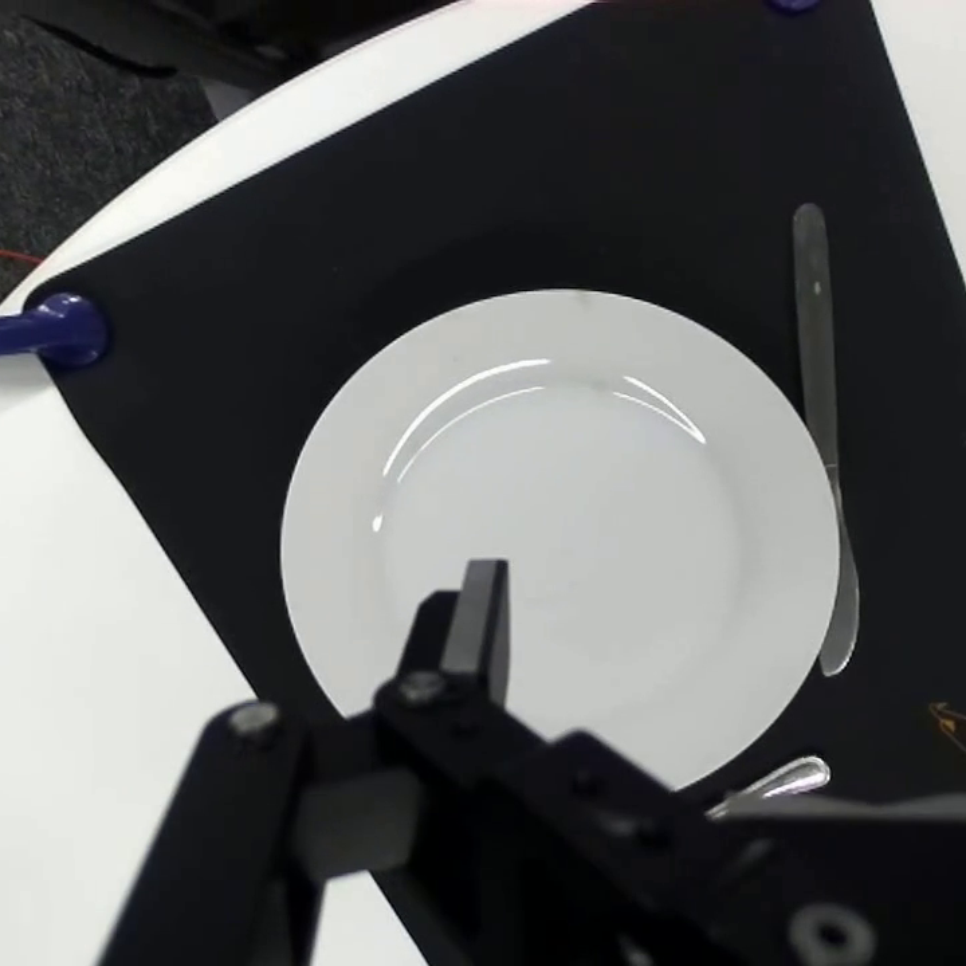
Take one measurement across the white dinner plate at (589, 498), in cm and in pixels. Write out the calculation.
Actual size ≈ 24.2 cm
Edges: (298, 463), (835, 583)
Apparent size = √((835 − 298)² + (583 − 463)²) = 550 px
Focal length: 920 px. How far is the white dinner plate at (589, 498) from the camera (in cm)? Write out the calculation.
Distance from the camera = focal length × actual size / apparent size = 920 × 24.2 / 550 = 40.5 cm
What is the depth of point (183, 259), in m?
0.39
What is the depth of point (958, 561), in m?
0.43
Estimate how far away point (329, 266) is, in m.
0.39
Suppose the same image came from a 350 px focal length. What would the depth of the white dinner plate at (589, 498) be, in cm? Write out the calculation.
Distance from the camera = focal length × actual size / apparent size = 350 × 24.2 / 550 = 15.4 cm
